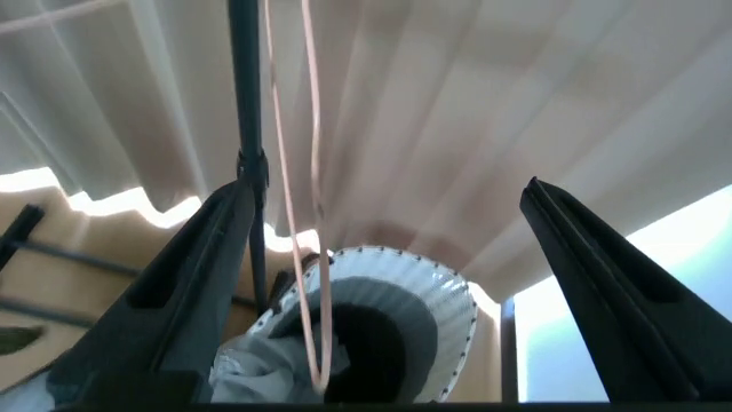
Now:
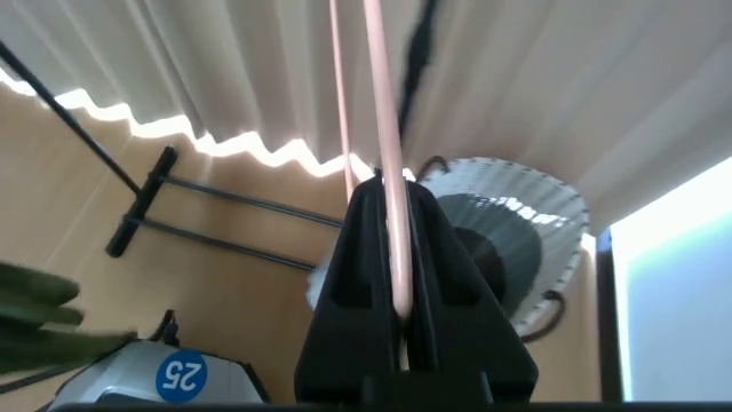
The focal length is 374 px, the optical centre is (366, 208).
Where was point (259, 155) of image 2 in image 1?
[147, 214]
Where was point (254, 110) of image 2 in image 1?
[132, 169]
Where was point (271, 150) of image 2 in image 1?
[161, 210]
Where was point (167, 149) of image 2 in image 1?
[28, 208]
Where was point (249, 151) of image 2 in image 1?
[137, 210]
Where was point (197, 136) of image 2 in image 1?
[68, 193]
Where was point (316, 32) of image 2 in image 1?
[195, 100]
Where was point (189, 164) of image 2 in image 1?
[59, 223]
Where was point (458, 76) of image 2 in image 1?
[353, 152]
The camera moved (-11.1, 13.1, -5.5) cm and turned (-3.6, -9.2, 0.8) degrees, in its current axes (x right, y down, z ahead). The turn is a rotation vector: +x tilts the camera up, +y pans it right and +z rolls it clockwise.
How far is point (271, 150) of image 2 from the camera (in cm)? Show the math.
Match in image 1: (161, 210)
Lens distortion: small
Corrected for the turn = (161, 210) rotated by (3.6, 9.2, -0.8) degrees = (233, 189)
Parallax in y = 189 − 150 = 39 px
Pixels from centre = 189 − 208 = -19 px
Depth = (focal length × move down − pixels from centre × move ahead) / parallax = (374 × 13.1 − (-19) × (-5.5)) / 39 = (4899.4 − 104.5) / 39 = 4794.9 / 39 = 122.9 cm
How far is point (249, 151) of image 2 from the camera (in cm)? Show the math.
Match in image 1: (137, 210)
Lens distortion: small
Corrected for the turn = (137, 210) rotated by (3.6, 9.2, -0.8) degrees = (212, 190)
Parallax in y = 190 − 151 = 39 px
Pixels from centre = 190 − 208 = -18 px
Depth = (focal length × move down − pixels from centre × move ahead) / parallax = (374 × 13.1 − (-18) × (-5.5)) / 39 = (4899.4 − 99) / 39 = 4800.4 / 39 = 123.1 cm
